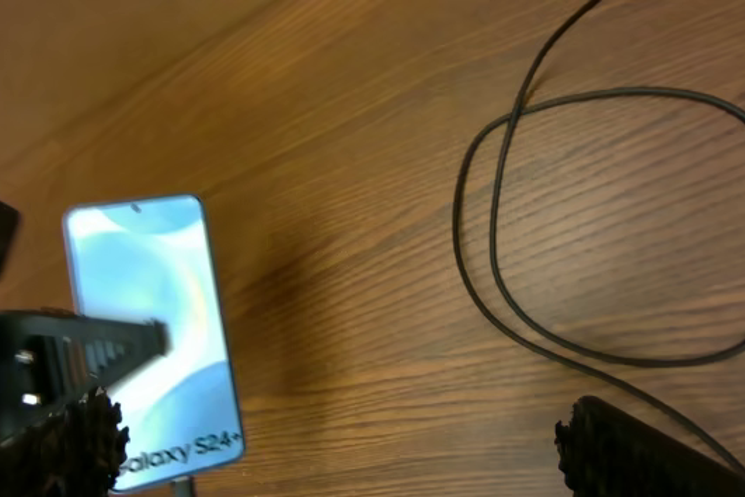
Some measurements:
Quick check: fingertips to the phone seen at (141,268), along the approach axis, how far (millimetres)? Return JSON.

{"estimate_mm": 155}

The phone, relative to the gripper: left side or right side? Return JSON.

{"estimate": "left"}

